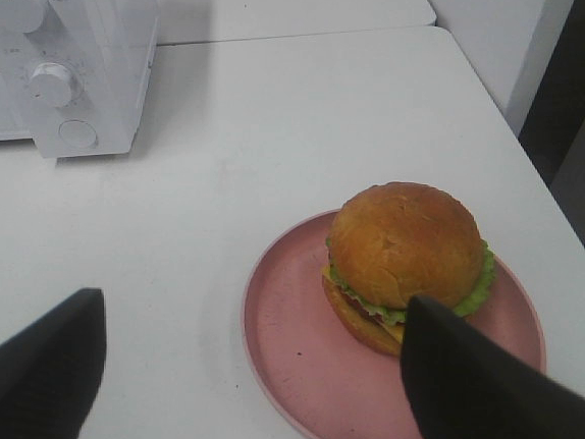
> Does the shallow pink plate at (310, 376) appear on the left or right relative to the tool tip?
Right.
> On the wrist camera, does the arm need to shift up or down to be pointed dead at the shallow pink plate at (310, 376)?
Down.
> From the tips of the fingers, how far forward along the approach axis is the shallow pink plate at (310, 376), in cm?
19.1 centimetres.
